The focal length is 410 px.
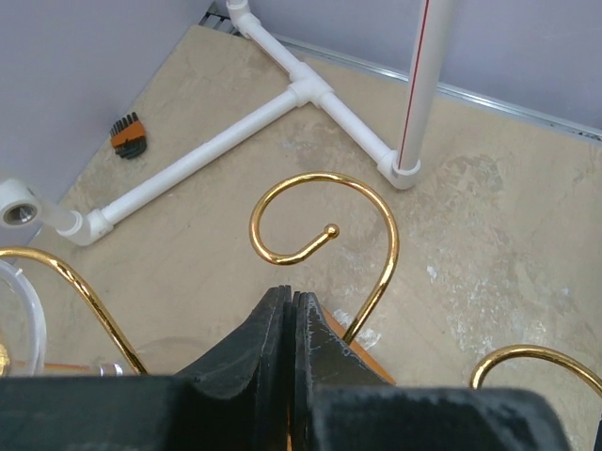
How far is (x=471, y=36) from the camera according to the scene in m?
0.53

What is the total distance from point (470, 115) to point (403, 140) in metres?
0.19

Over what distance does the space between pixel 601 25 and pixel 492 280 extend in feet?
1.03

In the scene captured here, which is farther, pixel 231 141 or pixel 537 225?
pixel 231 141

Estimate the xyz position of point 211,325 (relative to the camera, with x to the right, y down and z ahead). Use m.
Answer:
(-0.106, 0.118, 0.478)

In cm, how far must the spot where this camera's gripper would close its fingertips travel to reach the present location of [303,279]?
34.1

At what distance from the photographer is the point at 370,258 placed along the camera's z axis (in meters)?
0.49

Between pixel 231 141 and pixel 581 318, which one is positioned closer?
pixel 581 318

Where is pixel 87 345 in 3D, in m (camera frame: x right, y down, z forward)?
(-0.254, 0.143, 0.486)

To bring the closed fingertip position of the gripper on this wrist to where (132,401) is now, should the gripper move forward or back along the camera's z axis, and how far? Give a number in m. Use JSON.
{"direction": "back", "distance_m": 0.116}

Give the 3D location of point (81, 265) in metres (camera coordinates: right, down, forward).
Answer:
(-0.283, 0.052, 0.527)

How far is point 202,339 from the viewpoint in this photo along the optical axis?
0.47 meters

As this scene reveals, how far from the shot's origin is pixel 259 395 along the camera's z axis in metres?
0.06

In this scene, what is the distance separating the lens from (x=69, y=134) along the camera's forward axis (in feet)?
1.81

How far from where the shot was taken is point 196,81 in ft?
2.06

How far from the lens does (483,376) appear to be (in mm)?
412

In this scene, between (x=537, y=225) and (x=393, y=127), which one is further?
(x=393, y=127)

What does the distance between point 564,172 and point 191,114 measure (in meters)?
0.52

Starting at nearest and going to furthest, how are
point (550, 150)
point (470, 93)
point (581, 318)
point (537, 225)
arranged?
point (581, 318)
point (537, 225)
point (550, 150)
point (470, 93)

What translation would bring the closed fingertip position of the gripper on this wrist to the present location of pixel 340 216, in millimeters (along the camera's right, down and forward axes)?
(54, -37, 365)

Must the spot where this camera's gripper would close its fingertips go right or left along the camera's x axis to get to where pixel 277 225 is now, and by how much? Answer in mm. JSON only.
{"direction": "left", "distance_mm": 26}

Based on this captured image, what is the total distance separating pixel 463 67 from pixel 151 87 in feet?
1.54

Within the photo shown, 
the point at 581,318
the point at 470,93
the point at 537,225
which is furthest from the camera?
the point at 470,93

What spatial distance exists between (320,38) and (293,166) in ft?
0.83

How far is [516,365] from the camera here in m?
0.42

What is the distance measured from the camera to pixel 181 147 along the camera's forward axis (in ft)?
1.91

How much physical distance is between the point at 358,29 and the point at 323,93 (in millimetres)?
134
